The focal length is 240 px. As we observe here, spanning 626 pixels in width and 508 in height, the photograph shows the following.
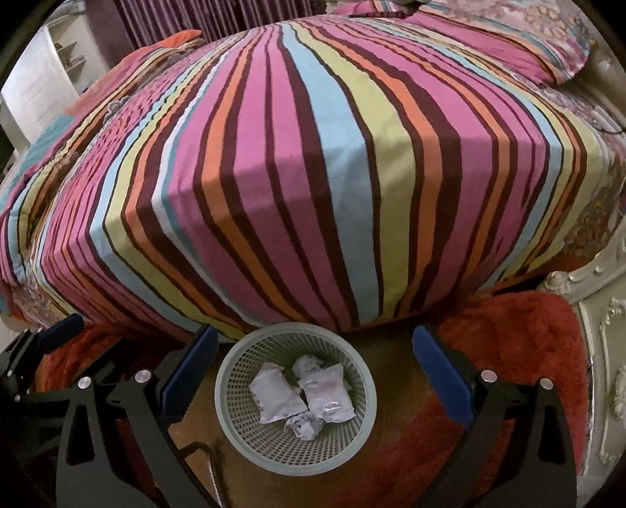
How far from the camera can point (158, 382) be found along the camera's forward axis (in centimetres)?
6.7

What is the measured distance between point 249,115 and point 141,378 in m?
0.25

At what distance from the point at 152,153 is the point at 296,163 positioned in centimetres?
20.0

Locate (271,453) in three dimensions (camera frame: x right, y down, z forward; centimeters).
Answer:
(-7.1, 31.1, 28.1)

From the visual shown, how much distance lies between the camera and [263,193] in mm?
181

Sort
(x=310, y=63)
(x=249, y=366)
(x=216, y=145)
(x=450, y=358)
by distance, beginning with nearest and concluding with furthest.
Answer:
(x=450, y=358) < (x=216, y=145) < (x=310, y=63) < (x=249, y=366)

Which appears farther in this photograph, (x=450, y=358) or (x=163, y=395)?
(x=450, y=358)

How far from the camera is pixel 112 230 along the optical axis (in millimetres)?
189

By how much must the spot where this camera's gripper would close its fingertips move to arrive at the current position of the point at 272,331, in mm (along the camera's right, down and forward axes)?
(-74, 85, 247)

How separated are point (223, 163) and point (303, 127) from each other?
0.249ft

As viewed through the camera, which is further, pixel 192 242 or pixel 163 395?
pixel 192 242

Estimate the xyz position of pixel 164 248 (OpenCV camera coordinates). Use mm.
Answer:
(-152, -9, 206)

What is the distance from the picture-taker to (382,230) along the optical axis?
213mm

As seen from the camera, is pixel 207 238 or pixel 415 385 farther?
pixel 415 385

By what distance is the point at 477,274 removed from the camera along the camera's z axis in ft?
1.00

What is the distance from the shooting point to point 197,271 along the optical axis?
237 millimetres

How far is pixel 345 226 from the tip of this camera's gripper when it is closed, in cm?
10.1

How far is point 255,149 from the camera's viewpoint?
0.19 meters

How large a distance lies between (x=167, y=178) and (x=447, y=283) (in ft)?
1.23

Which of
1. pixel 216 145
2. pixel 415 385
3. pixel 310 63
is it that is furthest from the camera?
pixel 415 385

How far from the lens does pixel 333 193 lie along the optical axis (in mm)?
182

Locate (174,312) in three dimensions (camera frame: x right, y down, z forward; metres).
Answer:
(-0.209, 0.081, 0.301)

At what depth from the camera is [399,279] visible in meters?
0.28

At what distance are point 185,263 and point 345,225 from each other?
6.57 inches

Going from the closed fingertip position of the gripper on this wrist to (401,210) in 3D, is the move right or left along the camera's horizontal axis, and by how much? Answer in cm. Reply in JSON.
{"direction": "right", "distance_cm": 7.2}

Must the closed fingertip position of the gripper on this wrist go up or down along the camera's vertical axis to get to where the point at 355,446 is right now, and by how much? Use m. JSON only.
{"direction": "down", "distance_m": 0.238}

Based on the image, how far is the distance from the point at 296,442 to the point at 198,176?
436 mm
